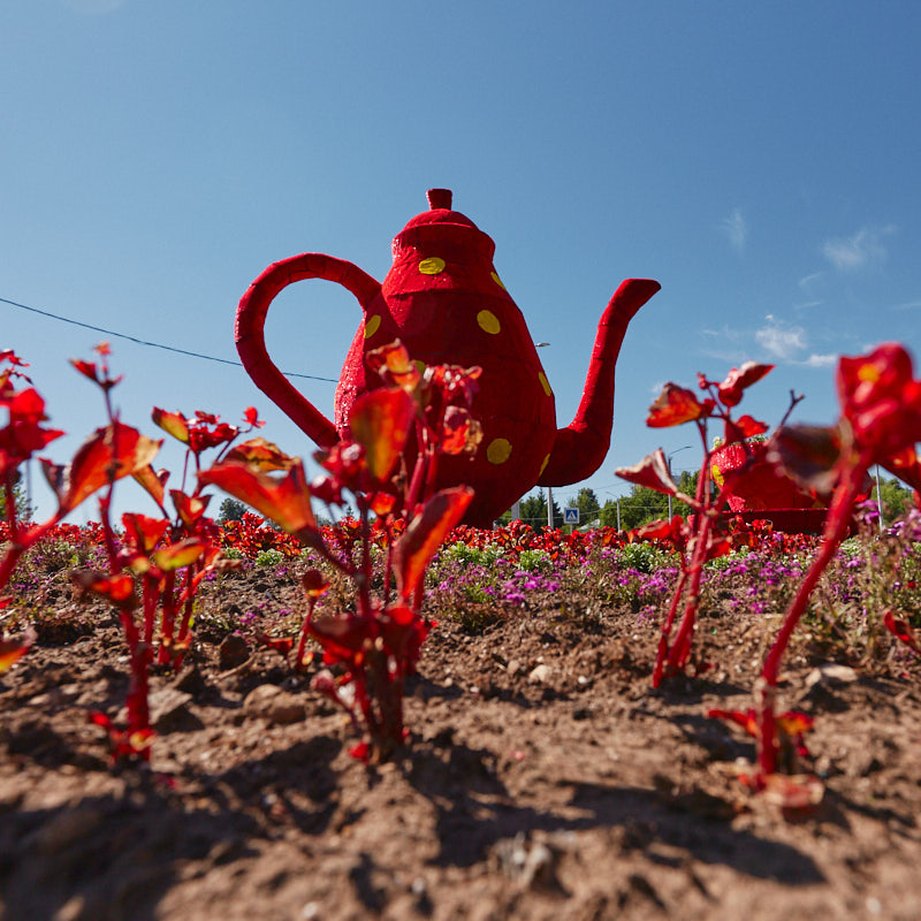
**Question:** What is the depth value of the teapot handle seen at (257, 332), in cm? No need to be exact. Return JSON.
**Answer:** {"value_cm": 450}

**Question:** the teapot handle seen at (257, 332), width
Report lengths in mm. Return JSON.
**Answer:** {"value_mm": 986}

